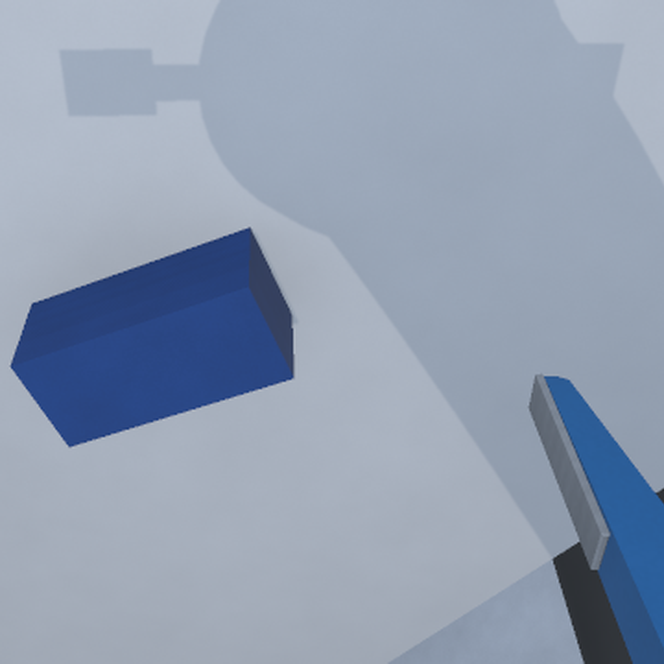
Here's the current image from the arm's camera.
The block — how far ahead of the fingertips along the approach axis? A rough figure will do. 11 centimetres ahead.
Measure the gap from the fingertips to the point at column 391, row 347. A rough figure will do. Around 18 centimetres, I'd say.
